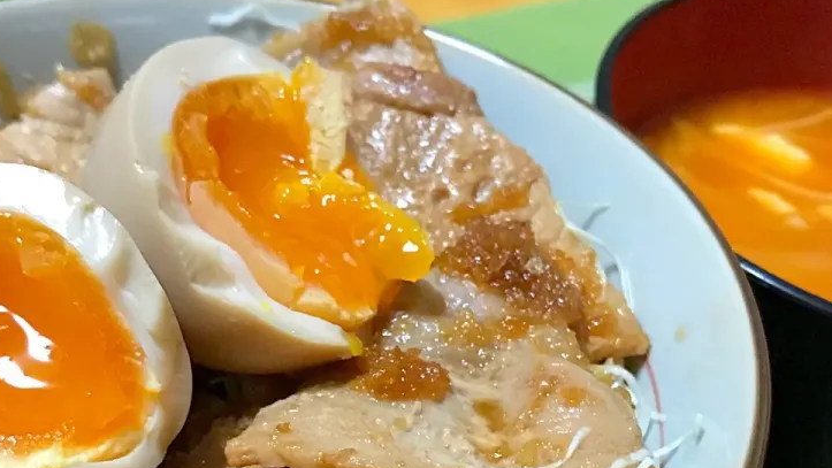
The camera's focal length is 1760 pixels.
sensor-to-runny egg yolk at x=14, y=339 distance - 9.9 inches
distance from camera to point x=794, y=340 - 10.8 inches
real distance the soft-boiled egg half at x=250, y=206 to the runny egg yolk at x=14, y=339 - 1.7 inches
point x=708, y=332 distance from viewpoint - 10.7 inches
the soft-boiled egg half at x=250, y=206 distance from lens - 10.8 inches
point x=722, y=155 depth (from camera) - 14.0 inches
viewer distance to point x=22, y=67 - 12.3 inches
